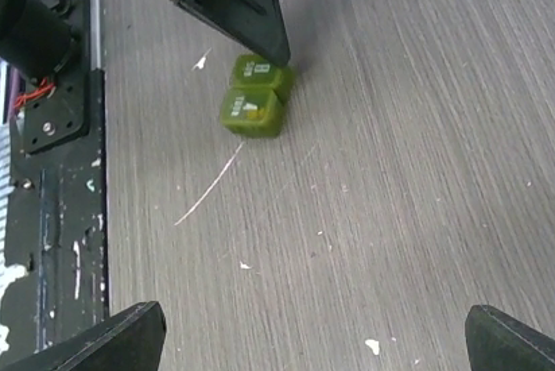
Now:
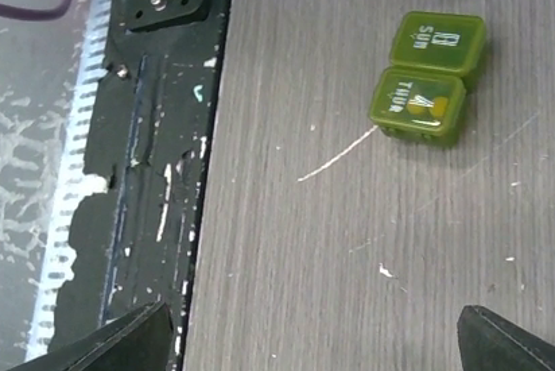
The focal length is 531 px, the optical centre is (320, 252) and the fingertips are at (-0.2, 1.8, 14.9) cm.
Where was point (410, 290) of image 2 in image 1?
[263, 272]
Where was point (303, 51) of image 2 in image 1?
[163, 139]
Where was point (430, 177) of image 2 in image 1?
[260, 197]
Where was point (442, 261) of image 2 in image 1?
[279, 246]
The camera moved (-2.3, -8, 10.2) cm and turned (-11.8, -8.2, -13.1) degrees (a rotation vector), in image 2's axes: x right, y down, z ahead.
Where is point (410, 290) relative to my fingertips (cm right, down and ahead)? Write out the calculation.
In image 1: (263, 272)
Lens distortion: small
Without the rotation = (263, 272) rotated by (11.8, 8.2, 13.1) degrees = (348, 158)
Parallax in y = 158 - 290 = -132 px
Pixels from centre = 158 - 252 = -94 px
Depth = (focal length · move down - pixels from centre · move ahead) / parallax = (531 · (-8) - (-94) · 10.2) / (-132) = (-4248 - (-958.8)) / (-132) = -3289.2 / (-132) = 24.9 cm
Right of the camera = (x - centre x) · depth / focal length = (410 - 320) · 24.9 / 531 = 4.2 cm
Down from the camera = (y - centre y) · depth / focal length = (290 - 252) · 24.9 / 531 = 1.8 cm
Offset = (right, down, depth) - fingertips = (4.2, 1.8, 24.9) - (-0.2, 1.8, 14.9) = (4.4, 0.0, 10.0) cm
Between the fingers? no
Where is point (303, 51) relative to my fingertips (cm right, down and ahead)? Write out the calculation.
In image 1: (163, 139)
Lens distortion: small
Without the rotation = (163, 139) rotated by (11.8, 8.2, 13.1) degrees = (277, -3)
Parallax in y = -3 - 51 = -54 px
Pixels from centre = -3 - 252 = -255 px
Depth = (focal length · move down - pixels from centre · move ahead) / parallax = (531 · (-8) - (-255) · 10.2) / (-54) = (-4248 - (-2601)) / (-54) = -1647 / (-54) = 30.5 cm
Right of the camera = (x - centre x) · depth / focal length = (303 - 320) · 30.5 / 531 = -1.0 cm
Down from the camera = (y - centre y) · depth / focal length = (51 - 252) · 30.5 / 531 = -11.5 cm
Offset = (right, down, depth) - fingertips = (-1.0, -11.5, 30.5) - (-0.2, 1.8, 14.9) = (-0.8, -13.3, 15.6) cm
Between the fingers? no
